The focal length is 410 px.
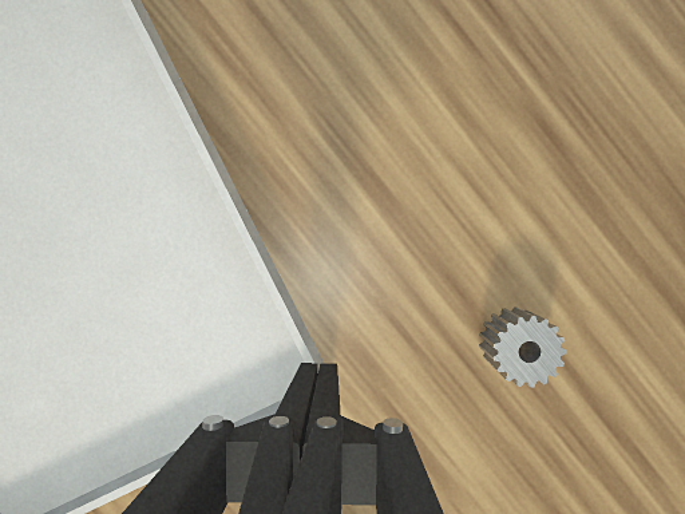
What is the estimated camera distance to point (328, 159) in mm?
157

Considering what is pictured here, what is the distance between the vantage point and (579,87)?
154 millimetres

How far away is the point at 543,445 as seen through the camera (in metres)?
0.163

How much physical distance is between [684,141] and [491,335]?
102mm

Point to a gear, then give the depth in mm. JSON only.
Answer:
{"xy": [531, 354], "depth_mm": 149}

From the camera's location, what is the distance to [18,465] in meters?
0.165

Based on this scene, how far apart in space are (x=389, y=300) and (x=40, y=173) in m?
0.142

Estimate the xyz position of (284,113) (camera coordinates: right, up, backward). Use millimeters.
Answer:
(-22, 55, -156)

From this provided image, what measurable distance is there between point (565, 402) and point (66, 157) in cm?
21.4

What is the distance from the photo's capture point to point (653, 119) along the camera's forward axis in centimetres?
15.4

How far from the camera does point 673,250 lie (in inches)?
6.17

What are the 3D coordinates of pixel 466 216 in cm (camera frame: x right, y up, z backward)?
(4.7, 1.6, -15.8)

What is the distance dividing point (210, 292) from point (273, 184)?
48mm

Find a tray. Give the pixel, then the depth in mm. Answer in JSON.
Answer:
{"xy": [119, 264], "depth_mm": 159}

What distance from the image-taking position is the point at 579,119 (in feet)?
0.506

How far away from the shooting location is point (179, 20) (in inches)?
6.11
